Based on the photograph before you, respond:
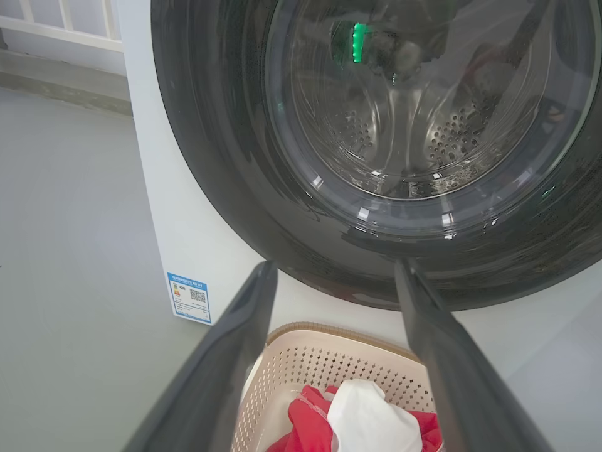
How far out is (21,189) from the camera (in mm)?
843

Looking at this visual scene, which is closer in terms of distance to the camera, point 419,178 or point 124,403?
point 419,178

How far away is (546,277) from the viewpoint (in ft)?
0.94

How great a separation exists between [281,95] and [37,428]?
1.789 feet

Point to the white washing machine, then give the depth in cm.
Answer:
[185, 220], 42.7 cm

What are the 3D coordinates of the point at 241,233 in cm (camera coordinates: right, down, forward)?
(-6.9, 0.8, 36.9)

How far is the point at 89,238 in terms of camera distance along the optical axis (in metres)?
0.74

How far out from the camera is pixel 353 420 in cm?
33.4

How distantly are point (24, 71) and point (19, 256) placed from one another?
2.922 feet

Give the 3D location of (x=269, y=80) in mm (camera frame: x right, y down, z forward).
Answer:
(-31, -144, 302)

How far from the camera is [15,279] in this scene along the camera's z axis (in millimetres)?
626

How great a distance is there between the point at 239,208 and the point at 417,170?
0.21 m

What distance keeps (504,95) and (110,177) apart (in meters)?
1.00

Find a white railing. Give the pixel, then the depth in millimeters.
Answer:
(29, 26), 1127 millimeters

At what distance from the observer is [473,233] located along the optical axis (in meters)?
0.32

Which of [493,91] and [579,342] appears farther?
[579,342]

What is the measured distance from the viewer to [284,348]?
452mm

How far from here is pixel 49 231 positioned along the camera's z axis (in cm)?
74.0
